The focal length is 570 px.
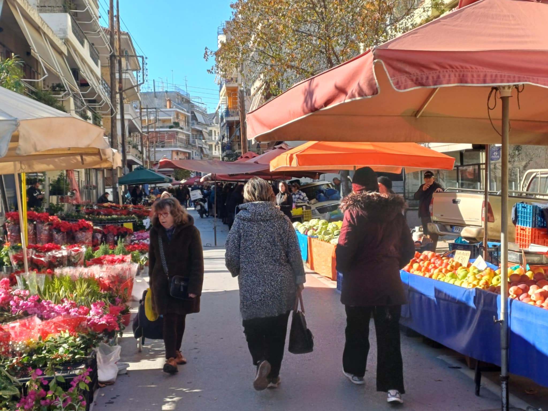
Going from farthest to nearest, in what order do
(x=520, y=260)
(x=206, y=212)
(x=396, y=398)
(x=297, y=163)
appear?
(x=206, y=212), (x=297, y=163), (x=520, y=260), (x=396, y=398)

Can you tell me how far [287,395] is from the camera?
187 inches

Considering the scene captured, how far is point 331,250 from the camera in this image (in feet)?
32.9

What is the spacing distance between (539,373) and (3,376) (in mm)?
3726

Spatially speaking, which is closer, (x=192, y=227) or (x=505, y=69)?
(x=505, y=69)

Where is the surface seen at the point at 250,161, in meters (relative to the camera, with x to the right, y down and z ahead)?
(-0.71, -1.35, 17.53)

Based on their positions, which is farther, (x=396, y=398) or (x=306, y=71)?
(x=306, y=71)

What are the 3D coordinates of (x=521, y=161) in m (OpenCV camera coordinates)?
(8.07, -1.44, 18.52)

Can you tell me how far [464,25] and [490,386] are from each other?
9.94 feet

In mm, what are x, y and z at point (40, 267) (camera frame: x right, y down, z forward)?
(-3233, 857, 7852)

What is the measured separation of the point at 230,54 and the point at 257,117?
1422 centimetres

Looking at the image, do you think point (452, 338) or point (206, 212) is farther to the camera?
point (206, 212)

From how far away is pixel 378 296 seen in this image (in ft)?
14.2

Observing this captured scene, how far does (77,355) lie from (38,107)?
2.17 metres

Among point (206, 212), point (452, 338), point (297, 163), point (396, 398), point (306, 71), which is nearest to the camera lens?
point (396, 398)

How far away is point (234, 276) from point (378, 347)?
52.2 inches

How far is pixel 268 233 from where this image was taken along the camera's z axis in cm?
457

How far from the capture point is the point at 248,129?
4.68 metres

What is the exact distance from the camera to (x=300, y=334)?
469 centimetres

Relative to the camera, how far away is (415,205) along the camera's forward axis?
79.2ft

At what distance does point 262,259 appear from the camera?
15.0 feet

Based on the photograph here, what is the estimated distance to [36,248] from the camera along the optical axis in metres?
8.34

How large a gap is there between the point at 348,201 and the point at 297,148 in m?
5.99
